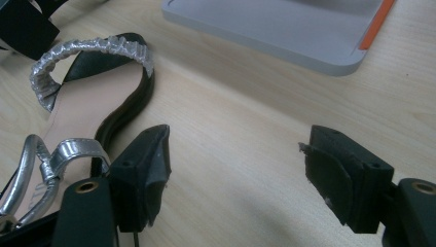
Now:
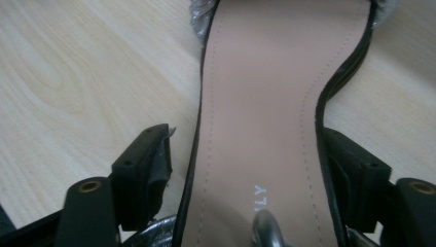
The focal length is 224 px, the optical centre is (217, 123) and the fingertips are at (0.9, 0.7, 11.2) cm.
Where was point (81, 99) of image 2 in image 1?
[28, 125]
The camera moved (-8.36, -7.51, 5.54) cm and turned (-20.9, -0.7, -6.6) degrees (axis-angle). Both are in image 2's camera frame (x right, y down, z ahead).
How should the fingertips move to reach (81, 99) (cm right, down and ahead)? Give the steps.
Same point in image 1: (28, 125)
Lens distortion: small
With the camera's turn undone = (28, 125) rotated by (20.9, 0.7, 6.6) degrees = (23, 16)
Parallax in y = 16 − 99 = -83 px
Pixels from centre = 16 − 123 = -107 px
Depth = (focal length × move down − pixels from centre × move ahead) ÷ parallax = (224 × (-7.51) − (-107) × 5.54) ÷ (-83) = (-1682.24 − (-592.78)) ÷ (-83) = -1089.46 ÷ (-83) = 13.1 cm
Right of the camera = (x − centre x) × depth ÷ focal length = (81 − 217) × 13.1 ÷ 224 = -8.0 cm
Down from the camera = (y − centre y) × depth ÷ focal length = (99 − 123) × 13.1 ÷ 224 = -1.4 cm
From the fingertips = (right, down, depth) − fingertips = (-8.0, -1.4, 13.1) − (0.9, 0.7, 11.2) = (-8.9, -2.1, 1.9) cm
Between the fingers? no
